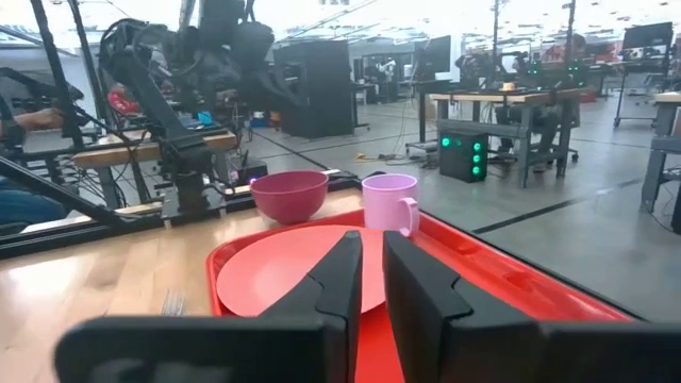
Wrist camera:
Query: Determine the axial distance between the fingertips and the tray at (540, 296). Measure in millimeters.
Result: Approx. 221 millimeters
Query: Range to the pale pink mug in millimeters?
Result: Approx. 532 millimeters
Query: left/right + up/down from the gripper's centerline to the tray
Measure in millimeters.
Result: 214 millimeters right, then 191 millimeters down
Query: Compute the lateral displacement of the pale pink mug from the center of the fingertips. Measure in millimeters.
Result: 53 millimeters right
